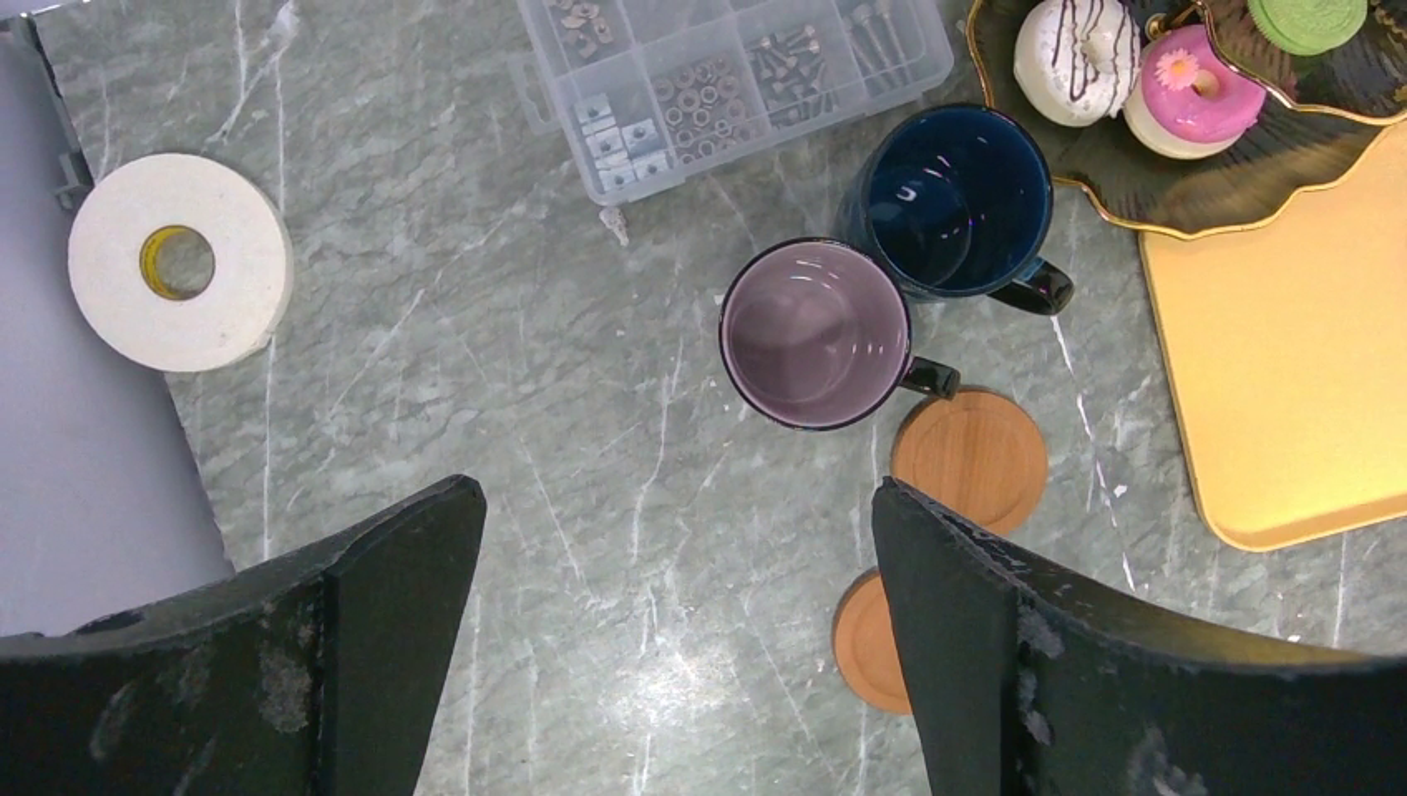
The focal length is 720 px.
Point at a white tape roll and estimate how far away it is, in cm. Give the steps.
Location: (173, 194)
Endpoints: (70, 263), (291, 263)
Apparent size = 291 - 70 = 221 px
Real size ≈ 12.2 cm
Distance from the camera = focal length * real size / apparent size = 720 * 12.2 / 221 = 39.7 cm
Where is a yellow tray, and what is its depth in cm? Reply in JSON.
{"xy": [1281, 294], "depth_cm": 41.5}
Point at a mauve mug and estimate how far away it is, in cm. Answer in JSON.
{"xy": [813, 324], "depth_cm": 41.3}
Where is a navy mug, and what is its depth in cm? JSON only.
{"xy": [944, 206], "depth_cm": 40.3}
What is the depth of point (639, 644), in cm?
42.3
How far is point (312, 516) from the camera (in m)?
0.417
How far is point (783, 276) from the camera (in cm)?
38.7
